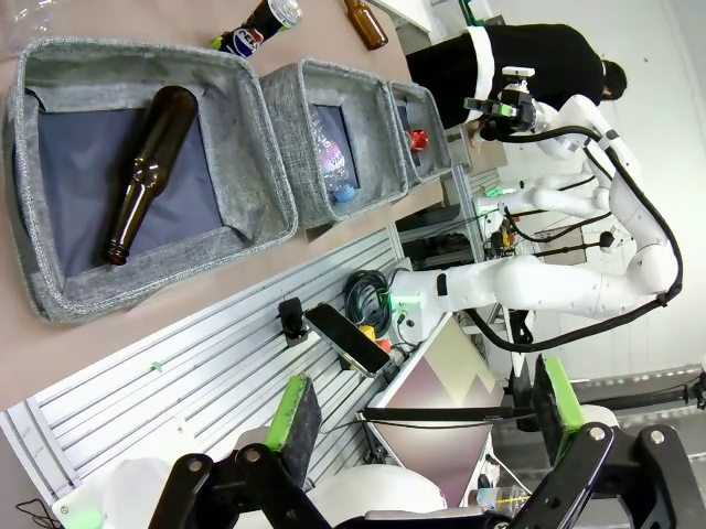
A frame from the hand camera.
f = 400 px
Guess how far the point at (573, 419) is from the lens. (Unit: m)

About 0.094m.

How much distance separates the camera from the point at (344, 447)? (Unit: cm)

Close to 80.3cm.

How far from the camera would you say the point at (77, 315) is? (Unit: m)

Somewhere near 0.236m.

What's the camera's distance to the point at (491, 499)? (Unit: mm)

Close to 1047mm.

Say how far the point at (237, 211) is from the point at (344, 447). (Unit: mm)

I get 582mm.

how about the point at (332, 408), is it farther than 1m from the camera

no

